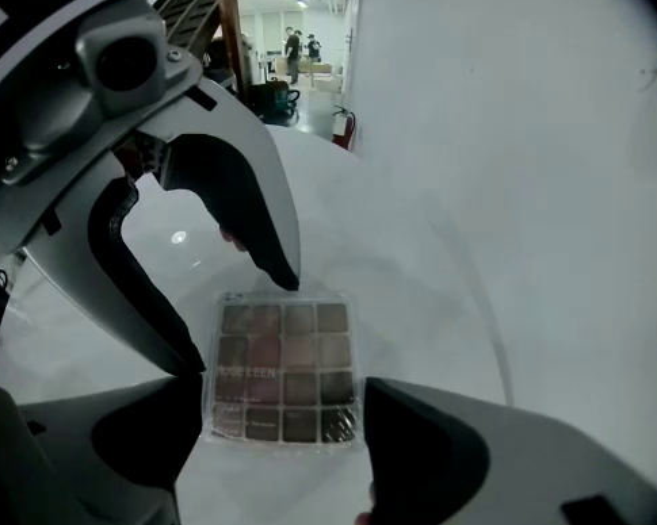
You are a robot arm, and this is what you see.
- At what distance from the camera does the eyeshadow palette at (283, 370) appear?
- Roughly 7.2 centimetres.
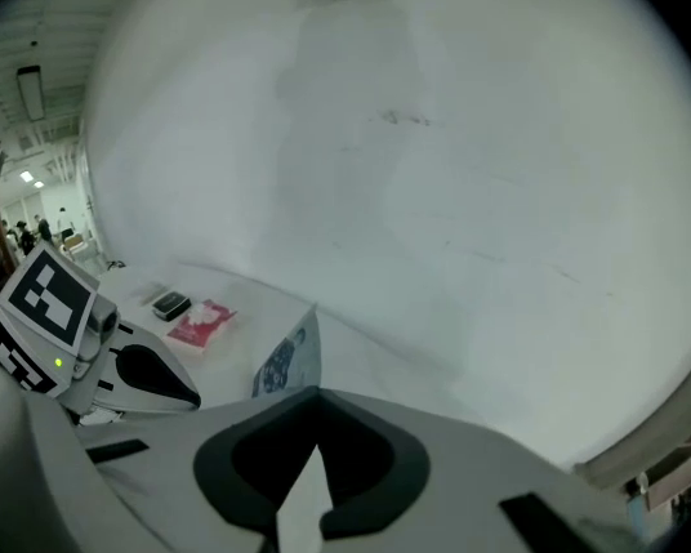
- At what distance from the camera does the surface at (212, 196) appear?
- Roughly 36.4 centimetres.
